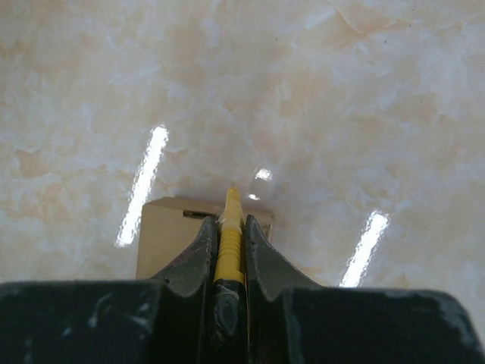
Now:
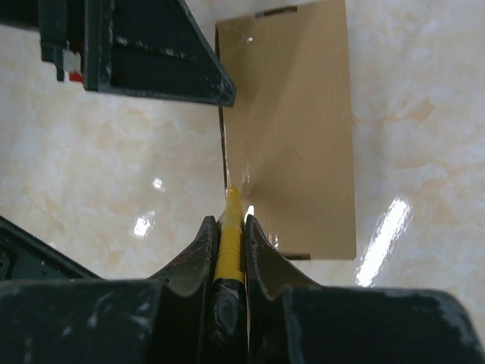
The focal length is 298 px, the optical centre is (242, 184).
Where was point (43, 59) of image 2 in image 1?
moved
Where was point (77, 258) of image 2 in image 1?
out of view
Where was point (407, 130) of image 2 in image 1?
hidden
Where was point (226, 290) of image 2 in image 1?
on the gripper
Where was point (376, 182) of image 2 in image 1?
hidden
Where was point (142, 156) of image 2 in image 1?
hidden
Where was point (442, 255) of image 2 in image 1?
out of view
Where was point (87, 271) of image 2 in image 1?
out of view
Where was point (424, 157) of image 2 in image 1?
hidden
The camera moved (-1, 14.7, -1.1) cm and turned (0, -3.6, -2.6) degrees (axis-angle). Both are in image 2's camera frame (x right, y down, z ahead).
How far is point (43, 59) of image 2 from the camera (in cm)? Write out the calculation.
Match in image 1: it moved, so can't triangulate
Depth ≈ 13.5 cm
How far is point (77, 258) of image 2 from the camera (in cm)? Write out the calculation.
Match in image 1: out of view, so can't triangulate
Depth ≈ 32.7 cm
